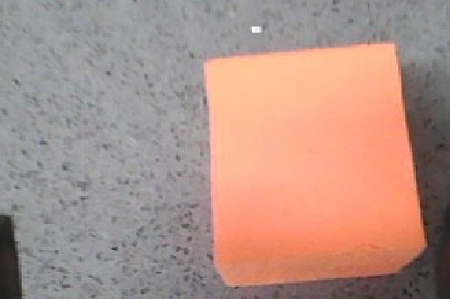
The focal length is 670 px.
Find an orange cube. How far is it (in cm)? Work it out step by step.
Location: (314, 180)
Edges: (212, 174), (411, 156)
Size in pixels = √((411 - 212)² + (174 - 156)²) = 200 px
Real size ≈ 5.7 cm
Distance = focal length × real size / size in pixels = 670 × 5.7 / 200 = 19.1 cm
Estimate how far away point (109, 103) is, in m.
0.274
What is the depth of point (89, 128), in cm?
27.1
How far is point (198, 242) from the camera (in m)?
0.250
